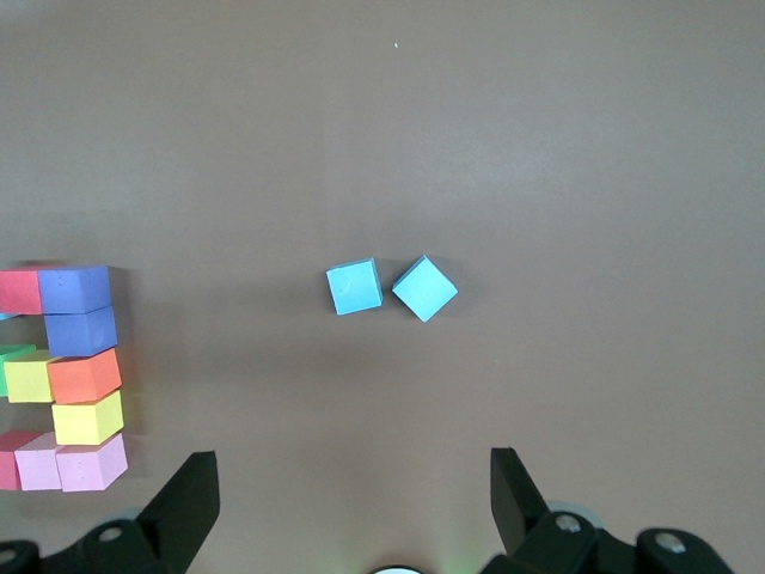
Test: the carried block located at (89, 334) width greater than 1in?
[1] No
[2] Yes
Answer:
[2] Yes
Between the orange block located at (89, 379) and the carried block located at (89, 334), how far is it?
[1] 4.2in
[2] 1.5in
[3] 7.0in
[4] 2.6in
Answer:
[4] 2.6in
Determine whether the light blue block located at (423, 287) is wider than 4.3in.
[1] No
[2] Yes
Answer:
[1] No
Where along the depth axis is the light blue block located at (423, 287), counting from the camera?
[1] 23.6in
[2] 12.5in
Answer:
[1] 23.6in
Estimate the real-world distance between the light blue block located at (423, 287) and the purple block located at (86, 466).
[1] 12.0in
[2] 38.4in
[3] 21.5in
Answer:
[3] 21.5in
